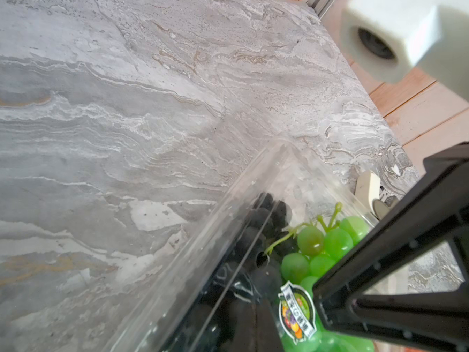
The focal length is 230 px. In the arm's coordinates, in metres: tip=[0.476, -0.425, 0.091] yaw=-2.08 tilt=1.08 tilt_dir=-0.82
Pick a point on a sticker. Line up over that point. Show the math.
Sticker: at (297, 313)
Spot straight below the gripper: (230, 312)
Gap right in the image ≈ 0.026 m
Gap up in the image ≈ -0.001 m
Image right, in the arm's axes = (cos(yaw), sin(yaw)) = (cos(-2.08), sin(-2.08)) = (-0.487, -0.873)
Image up, in the arm's axes = (-sin(yaw), cos(yaw)) = (0.873, -0.487)
Move = gap right × image right + gap up × image up = 0.026 × (-0.487, -0.873) + (-0.001) × (0.873, -0.487) = (-0.014, -0.022) m
Target = tip + move = (0.476, -0.425) + (-0.014, -0.022) = (0.462, -0.447) m
Length of the move = √((-0.014)² + (-0.022)²) = 0.026 m
Lined up before the move (within 0.02 m)? 0.026 ≥ 0.02, so no
